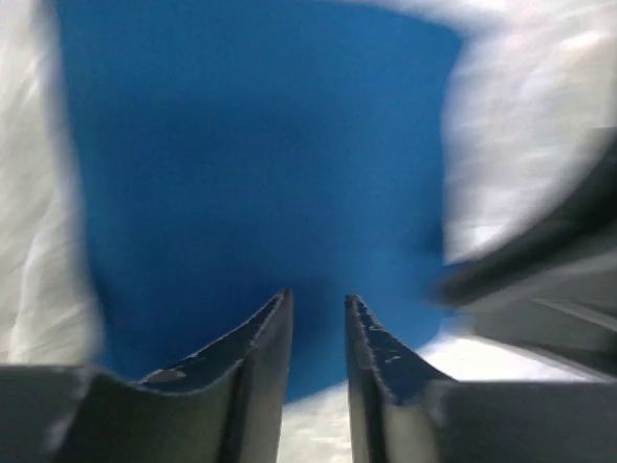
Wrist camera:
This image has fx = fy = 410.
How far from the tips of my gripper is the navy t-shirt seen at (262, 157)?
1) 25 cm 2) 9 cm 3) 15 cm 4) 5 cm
2) 9 cm
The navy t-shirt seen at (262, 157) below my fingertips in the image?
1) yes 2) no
2) no
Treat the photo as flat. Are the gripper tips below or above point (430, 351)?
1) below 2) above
2) above
